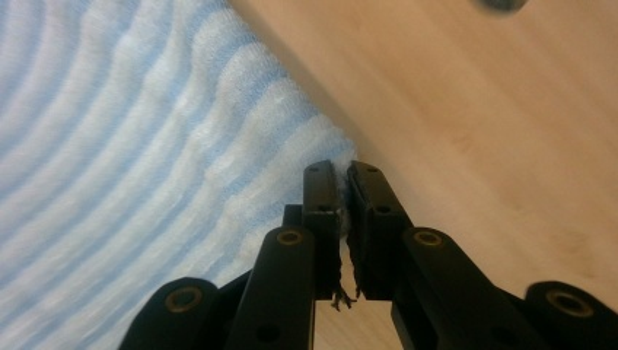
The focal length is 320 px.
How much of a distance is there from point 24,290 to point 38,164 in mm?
71

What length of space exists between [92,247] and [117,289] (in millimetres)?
28

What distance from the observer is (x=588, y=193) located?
219 millimetres

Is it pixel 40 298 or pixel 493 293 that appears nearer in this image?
pixel 493 293

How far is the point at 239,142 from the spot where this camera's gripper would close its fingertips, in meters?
0.074

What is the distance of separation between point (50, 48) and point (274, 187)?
0.157 m

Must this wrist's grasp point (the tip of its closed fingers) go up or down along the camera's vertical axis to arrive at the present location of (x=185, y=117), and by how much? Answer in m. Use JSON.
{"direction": "up", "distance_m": 0.039}

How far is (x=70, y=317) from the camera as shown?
6.86 inches

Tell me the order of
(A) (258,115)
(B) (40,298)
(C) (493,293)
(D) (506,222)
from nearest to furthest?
(C) (493,293) < (A) (258,115) < (B) (40,298) < (D) (506,222)

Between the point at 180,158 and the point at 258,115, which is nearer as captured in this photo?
the point at 258,115

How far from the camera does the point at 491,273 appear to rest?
0.678 ft

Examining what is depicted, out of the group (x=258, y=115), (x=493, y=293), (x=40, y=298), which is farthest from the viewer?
(x=40, y=298)

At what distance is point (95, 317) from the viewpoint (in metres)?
0.176

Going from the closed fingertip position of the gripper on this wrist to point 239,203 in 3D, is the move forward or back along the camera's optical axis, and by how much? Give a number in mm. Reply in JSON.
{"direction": "forward", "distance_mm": 59}

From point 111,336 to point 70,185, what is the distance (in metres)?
0.088

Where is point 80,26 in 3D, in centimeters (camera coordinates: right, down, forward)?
(-13.3, -8.6, 18.3)

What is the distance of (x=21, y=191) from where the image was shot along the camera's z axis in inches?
7.04

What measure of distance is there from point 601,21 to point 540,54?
5.7 cm

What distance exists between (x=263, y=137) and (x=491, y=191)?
6.25 inches

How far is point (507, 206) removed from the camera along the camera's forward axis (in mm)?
212

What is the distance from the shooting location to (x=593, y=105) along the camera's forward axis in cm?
22.6

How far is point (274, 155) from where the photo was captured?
0.506 feet

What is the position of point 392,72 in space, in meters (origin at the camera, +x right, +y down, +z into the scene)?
(0.057, -0.069, 0.213)

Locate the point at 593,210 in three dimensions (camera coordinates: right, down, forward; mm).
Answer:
(198, 25, 218)

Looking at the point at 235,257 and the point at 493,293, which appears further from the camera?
the point at 235,257

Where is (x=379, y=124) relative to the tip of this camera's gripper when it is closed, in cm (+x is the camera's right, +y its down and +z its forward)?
(3.8, -3.9, 9.6)

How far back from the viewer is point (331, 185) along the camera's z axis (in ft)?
0.298
